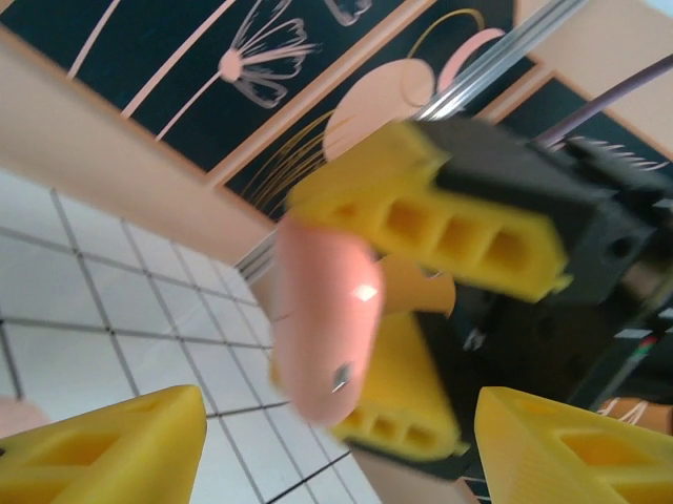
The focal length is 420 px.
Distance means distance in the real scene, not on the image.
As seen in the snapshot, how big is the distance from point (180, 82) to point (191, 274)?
0.895ft

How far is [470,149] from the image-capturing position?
96mm

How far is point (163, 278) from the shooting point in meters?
0.545

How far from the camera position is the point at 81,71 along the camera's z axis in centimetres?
42.5

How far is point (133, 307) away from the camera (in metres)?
0.444

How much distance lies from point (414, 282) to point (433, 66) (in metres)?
0.402

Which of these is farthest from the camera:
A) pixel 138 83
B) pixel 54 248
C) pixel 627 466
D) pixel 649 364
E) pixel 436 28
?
pixel 436 28

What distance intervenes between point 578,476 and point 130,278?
0.502m

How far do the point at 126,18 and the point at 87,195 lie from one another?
0.225 metres

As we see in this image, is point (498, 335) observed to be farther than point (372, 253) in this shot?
Yes

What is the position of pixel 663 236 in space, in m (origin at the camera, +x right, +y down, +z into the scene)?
(0.082, -0.004, 0.103)

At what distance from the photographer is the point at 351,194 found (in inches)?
3.74

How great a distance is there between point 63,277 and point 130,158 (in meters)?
0.211

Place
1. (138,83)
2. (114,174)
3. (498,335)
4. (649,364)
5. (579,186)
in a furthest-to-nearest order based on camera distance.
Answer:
(114,174)
(138,83)
(498,335)
(649,364)
(579,186)

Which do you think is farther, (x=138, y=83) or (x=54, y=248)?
(x=138, y=83)

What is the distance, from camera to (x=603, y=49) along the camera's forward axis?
0.783 metres

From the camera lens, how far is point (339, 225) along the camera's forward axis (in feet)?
0.327

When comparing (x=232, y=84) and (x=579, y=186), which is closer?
(x=579, y=186)

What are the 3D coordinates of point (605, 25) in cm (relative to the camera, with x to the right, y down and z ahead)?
(52.2, -44.2, 79.4)

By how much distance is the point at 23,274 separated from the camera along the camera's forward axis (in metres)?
0.346

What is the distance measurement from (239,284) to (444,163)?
2.356 feet

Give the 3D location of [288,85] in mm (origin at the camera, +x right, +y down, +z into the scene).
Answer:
(-66, -244, 598)

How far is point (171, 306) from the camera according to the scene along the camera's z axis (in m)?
0.516
